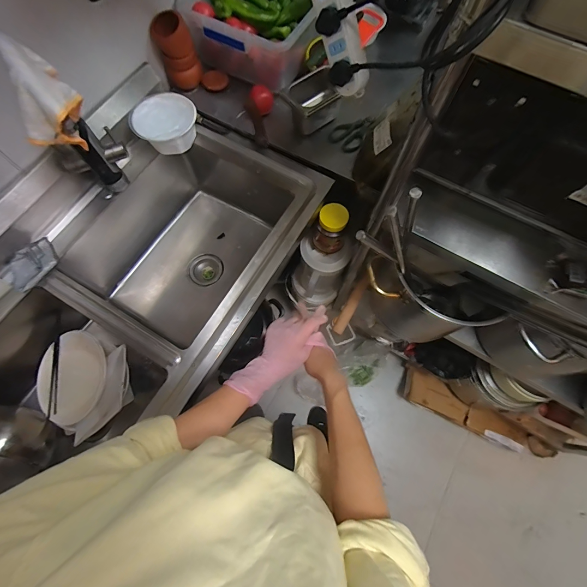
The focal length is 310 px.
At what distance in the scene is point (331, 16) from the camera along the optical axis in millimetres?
448

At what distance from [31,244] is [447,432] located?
1578 mm

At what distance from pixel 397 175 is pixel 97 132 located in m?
0.74

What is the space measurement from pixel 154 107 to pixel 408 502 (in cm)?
166.0

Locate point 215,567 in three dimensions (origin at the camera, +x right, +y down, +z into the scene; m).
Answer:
(-0.058, 0.205, 0.234)

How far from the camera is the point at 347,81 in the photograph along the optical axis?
0.50m

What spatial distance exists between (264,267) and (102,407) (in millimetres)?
542

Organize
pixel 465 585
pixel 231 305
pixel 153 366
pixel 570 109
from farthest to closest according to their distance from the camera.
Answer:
pixel 465 585, pixel 153 366, pixel 231 305, pixel 570 109

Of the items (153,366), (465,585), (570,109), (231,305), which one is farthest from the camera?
(465,585)

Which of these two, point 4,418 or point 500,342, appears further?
point 500,342

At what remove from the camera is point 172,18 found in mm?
813

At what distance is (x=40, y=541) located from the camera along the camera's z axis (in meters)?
0.20

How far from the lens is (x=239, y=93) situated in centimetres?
95.3

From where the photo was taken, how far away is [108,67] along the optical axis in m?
0.79

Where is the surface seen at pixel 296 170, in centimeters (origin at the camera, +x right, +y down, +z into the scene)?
(0.8, -34.0, 86.4)

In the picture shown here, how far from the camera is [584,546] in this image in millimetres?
1234

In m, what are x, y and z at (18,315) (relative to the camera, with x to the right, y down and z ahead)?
(-0.736, 0.058, 0.835)

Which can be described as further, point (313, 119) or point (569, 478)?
point (569, 478)

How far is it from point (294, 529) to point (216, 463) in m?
0.10

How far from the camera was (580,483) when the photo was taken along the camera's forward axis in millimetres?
1254

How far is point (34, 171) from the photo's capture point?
0.72 metres

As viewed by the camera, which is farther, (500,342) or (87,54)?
(500,342)

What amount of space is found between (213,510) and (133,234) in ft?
3.11
